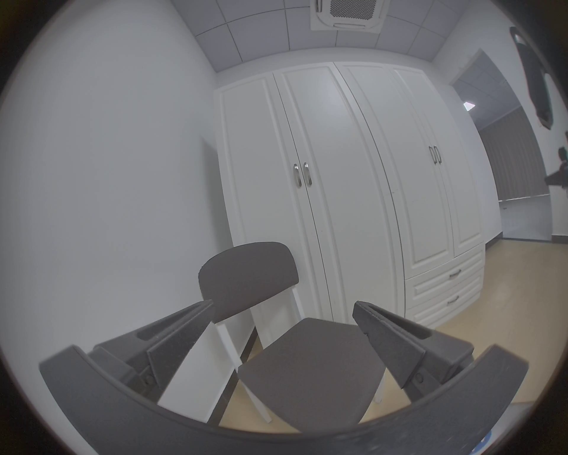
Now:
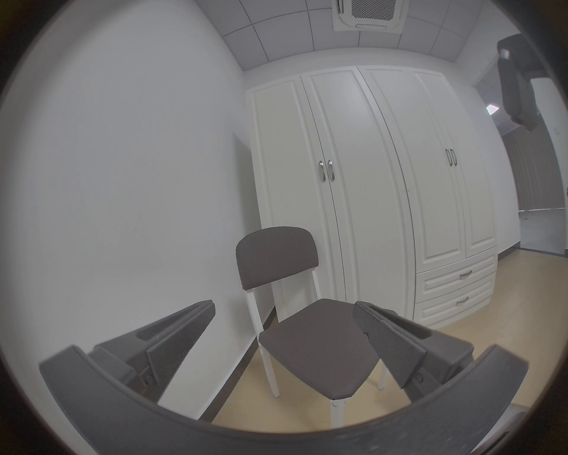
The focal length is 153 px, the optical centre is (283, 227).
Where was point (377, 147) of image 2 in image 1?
[357, 147]
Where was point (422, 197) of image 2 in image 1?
[407, 199]
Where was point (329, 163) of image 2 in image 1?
[305, 166]
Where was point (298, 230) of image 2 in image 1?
[273, 245]
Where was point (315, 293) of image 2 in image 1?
[298, 312]
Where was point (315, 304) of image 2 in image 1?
[299, 325]
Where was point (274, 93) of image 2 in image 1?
[244, 92]
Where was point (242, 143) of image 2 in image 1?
[212, 148]
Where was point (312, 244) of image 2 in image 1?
[290, 259]
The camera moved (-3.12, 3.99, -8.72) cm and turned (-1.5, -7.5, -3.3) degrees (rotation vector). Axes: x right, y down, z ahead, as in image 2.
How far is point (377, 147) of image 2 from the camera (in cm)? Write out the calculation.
In image 1: (357, 147)
Lens distortion: too large to triangulate
Estimated depth ≈ 67.3 cm
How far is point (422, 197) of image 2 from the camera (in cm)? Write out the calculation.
In image 1: (407, 199)
Lens distortion: too large to triangulate
Estimated depth ≈ 62.3 cm
